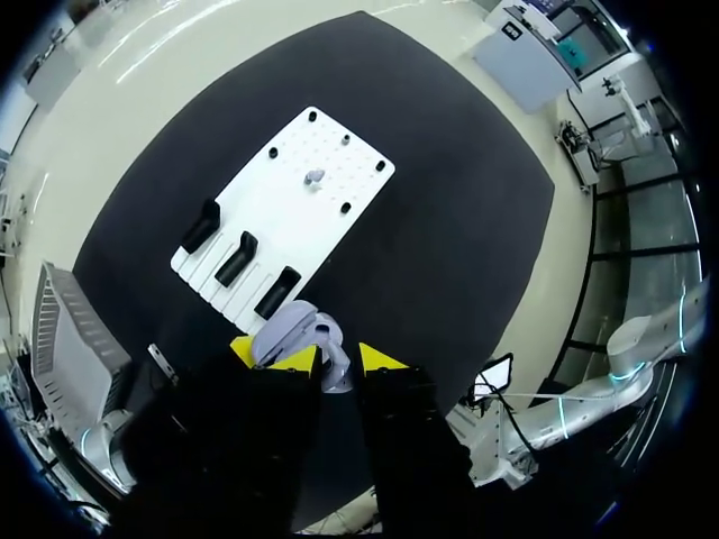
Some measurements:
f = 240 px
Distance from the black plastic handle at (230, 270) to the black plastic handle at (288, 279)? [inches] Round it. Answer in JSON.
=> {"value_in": 3}
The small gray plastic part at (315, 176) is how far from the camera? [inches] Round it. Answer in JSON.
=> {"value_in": 10}
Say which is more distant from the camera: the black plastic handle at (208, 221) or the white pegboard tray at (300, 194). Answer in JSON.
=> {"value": "white pegboard tray"}
